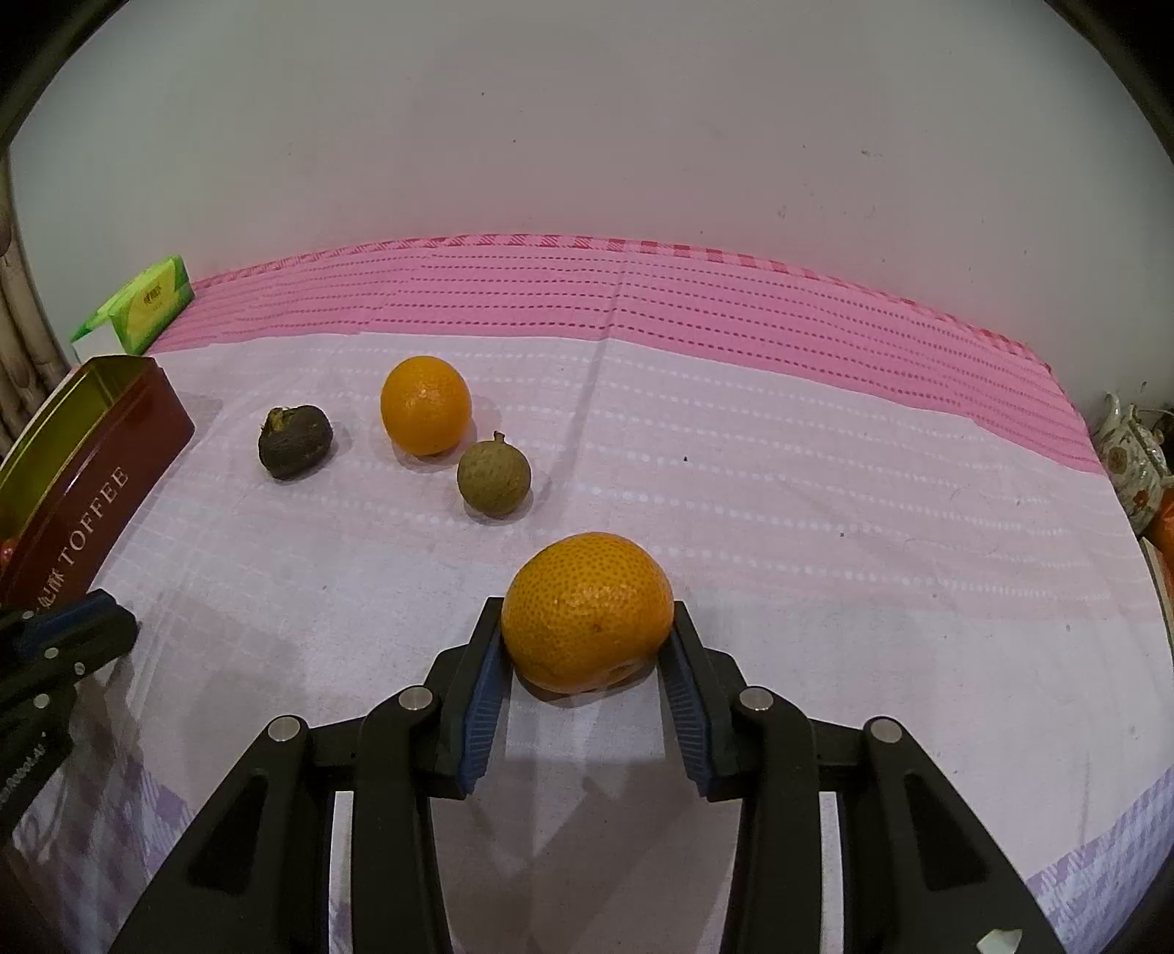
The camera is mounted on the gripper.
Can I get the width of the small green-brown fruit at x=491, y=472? 2.5 cm.
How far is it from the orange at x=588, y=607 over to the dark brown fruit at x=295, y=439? 13.6 cm.
